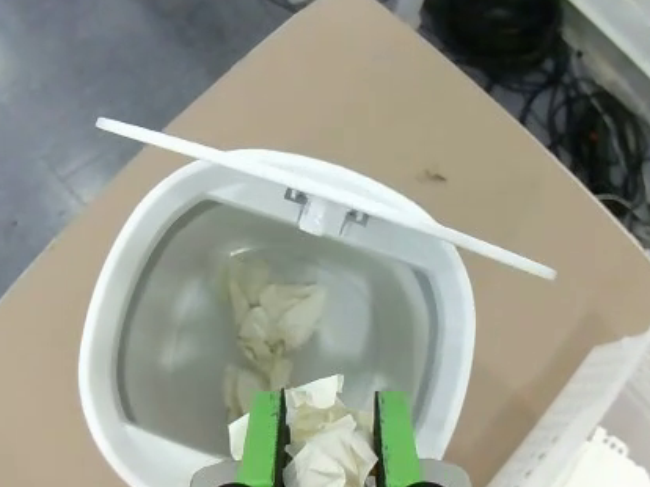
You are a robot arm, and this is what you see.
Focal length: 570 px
I need to know if point (33, 197) is closer than 50cm to the camera.
no
depth of the white bin @ (112, 349)
19.2cm
Work out how far point (305, 173) is from the camera's viewpoint.
19.1cm
i need the depth for the crumpled paper wad @ (321, 486)
12.4cm
Would you say point (5, 121) sits under 260cm away from the camera?
yes
